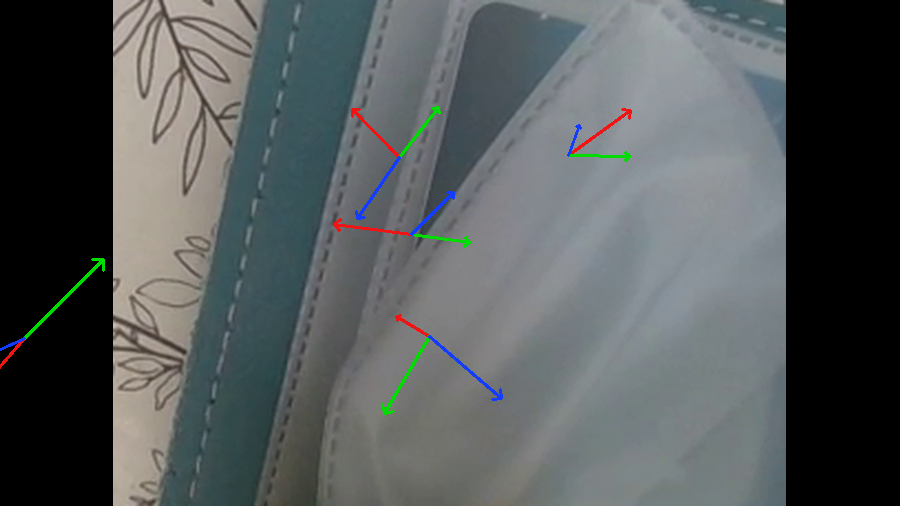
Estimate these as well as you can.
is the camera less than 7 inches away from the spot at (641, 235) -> yes
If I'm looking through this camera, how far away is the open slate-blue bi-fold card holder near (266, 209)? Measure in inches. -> 3.7
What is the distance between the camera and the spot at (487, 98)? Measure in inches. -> 3.7
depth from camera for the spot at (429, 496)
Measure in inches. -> 3.5
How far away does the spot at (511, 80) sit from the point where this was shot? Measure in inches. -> 3.7
